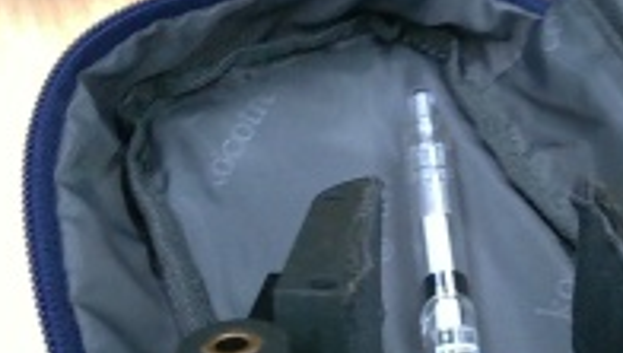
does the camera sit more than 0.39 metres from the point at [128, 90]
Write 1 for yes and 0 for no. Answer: 0
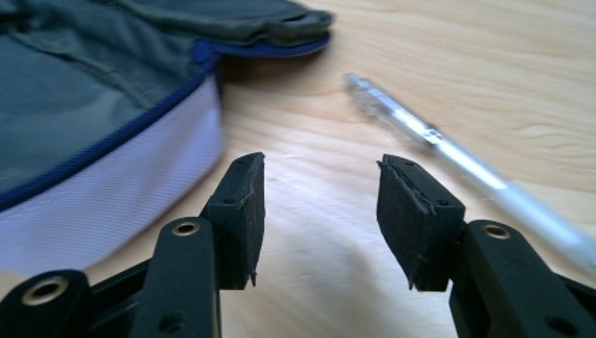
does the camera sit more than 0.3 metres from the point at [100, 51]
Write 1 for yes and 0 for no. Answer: 0
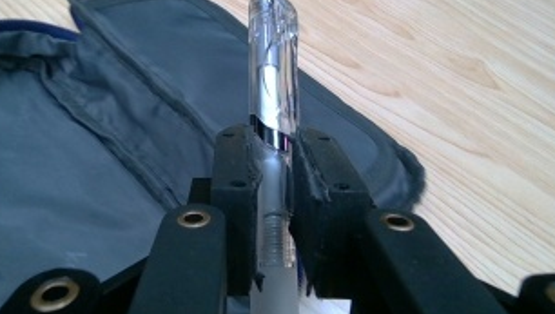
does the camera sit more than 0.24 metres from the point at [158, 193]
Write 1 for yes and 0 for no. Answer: 0
